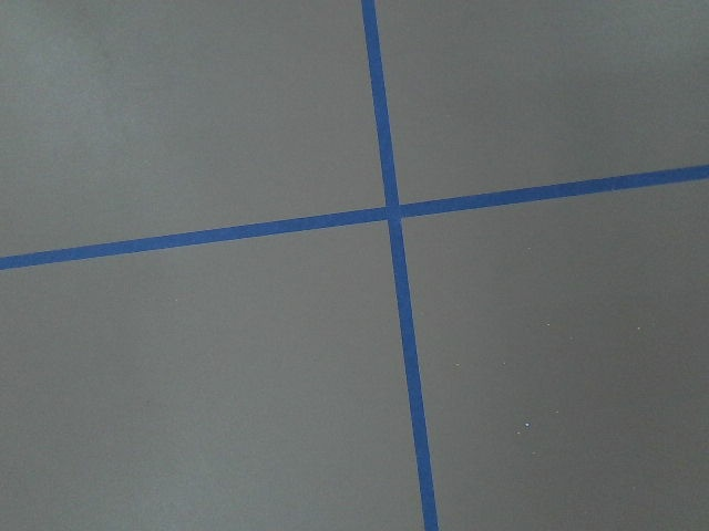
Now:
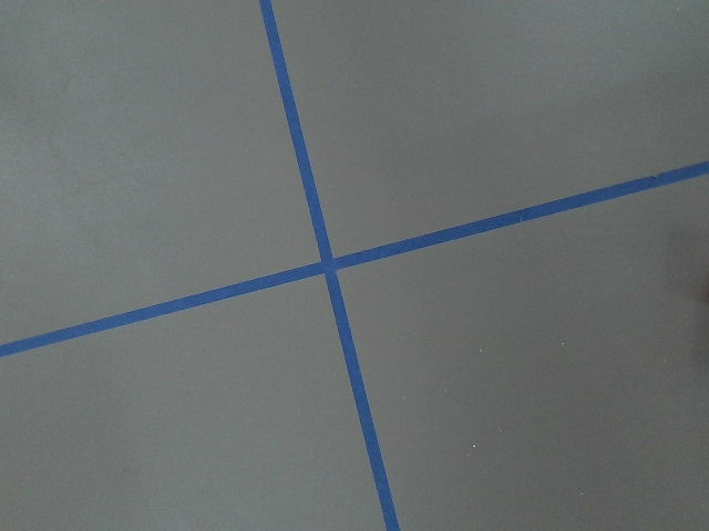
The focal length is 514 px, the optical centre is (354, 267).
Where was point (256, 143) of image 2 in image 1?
[329, 66]
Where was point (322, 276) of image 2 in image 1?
[385, 222]
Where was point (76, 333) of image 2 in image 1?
[112, 252]
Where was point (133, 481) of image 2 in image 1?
[158, 415]
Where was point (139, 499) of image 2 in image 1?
[162, 433]
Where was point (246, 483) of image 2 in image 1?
[277, 432]
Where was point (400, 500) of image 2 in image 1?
[439, 470]
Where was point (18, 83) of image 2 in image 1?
out of view
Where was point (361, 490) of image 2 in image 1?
[399, 454]
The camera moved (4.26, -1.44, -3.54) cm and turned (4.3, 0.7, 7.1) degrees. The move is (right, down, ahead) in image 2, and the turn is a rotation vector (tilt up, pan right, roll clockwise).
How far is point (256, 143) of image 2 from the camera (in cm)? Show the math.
Same point in image 1: (329, 66)
Lens distortion: small
With the camera's turn undone = (329, 66) rotated by (-4.3, -0.7, -7.1) degrees = (302, 114)
Disparity in x = 302 − 256 = 46 px
Pixels from centre = 302 − 354 = -52 px
Depth = (focal length × move right − pixels from centre × move ahead) / disparity = (514 × 4.26 − (-52) × (-3.54)) / 46 = (2189.64 − 184.08) / 46 = 2005.56 / 46 = 43.6 cm
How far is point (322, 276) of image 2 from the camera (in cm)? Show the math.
Same point in image 1: (385, 222)
Lens distortion: small
With the camera's turn undone = (385, 222) rotated by (-4.3, -0.7, -7.1) degrees = (375, 258)
Disparity in x = 375 − 322 = 53 px
Pixels from centre = 375 − 354 = 21 px
Depth = (focal length × move right − pixels from centre × move ahead) / disparity = (514 × 4.26 − 21 × (-3.54)) / 53 = (2189.64 − (-74.34)) / 53 = 2263.98 / 53 = 42.7 cm
